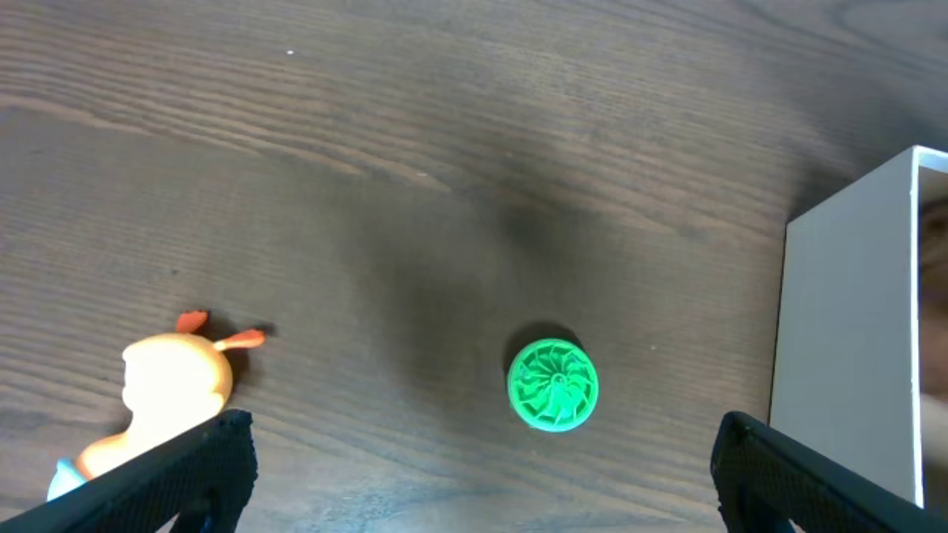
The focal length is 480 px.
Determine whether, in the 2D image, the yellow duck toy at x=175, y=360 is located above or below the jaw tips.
The yellow duck toy at x=175, y=360 appears above the jaw tips in the 2D image.

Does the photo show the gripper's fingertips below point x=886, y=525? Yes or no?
No.

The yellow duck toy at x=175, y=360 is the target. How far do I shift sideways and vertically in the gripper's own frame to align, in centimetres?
Move the gripper 16.0 centimetres left and 8.4 centimetres down.

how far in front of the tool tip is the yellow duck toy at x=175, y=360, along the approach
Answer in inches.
5.3 inches.

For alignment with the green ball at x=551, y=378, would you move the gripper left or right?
Right for the green ball at x=551, y=378.

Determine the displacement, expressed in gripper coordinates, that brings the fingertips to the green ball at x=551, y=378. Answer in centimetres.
Using the gripper's own axes, the move from the fingertips to the green ball at x=551, y=378 is 4.2 centimetres right, 10.3 centimetres down and 14.5 centimetres forward.

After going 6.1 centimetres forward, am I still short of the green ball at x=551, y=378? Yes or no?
yes

